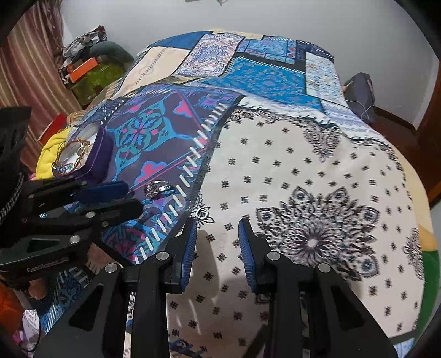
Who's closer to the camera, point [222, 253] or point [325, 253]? Point [325, 253].
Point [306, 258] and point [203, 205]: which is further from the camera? Point [203, 205].
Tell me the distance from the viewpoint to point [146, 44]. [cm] 107.6 cm.
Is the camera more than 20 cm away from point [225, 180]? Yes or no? No.
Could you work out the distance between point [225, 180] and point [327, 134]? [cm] 12.4 cm.
